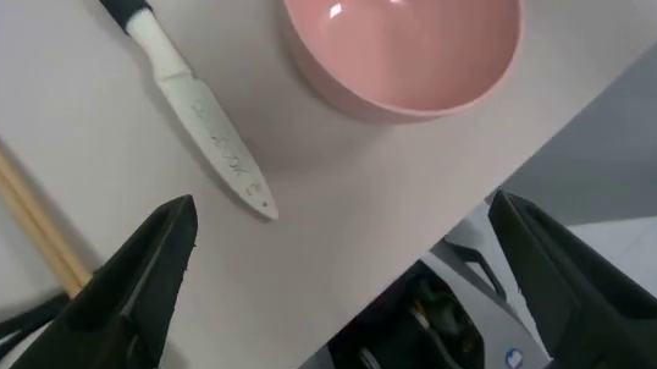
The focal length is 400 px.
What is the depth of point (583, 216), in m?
0.931
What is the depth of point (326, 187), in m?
0.276
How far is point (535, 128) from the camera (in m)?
0.327
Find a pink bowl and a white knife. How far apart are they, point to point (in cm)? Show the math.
Pink bowl: pixel (399, 59), depth ≈ 30.2 cm
White knife: pixel (191, 98), depth ≈ 25.4 cm
Gap in the image plane ≈ 15.0 cm
Depth gap = 30.2 - 25.4 = 4.8 cm
Total distance = sqrt(gap in the image plane^2 + depth gap^2) = sqrt(15.0^2 + 4.8^2) = 15.7 cm
